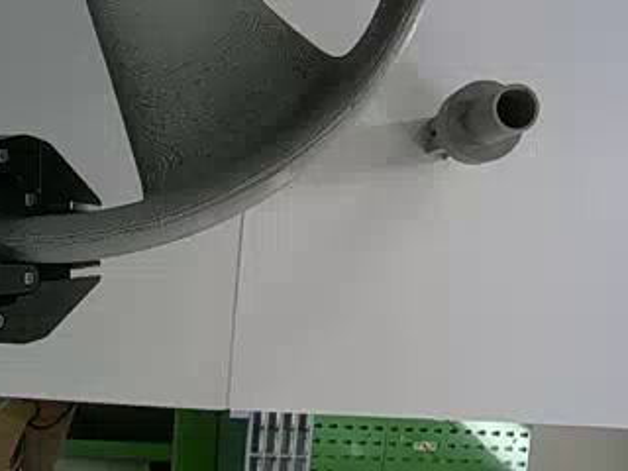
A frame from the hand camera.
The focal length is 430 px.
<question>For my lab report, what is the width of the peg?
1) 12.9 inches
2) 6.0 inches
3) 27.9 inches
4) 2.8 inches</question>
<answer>4) 2.8 inches</answer>
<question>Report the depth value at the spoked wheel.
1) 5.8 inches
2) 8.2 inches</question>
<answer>1) 5.8 inches</answer>
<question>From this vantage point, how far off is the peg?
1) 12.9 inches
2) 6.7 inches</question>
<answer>1) 12.9 inches</answer>
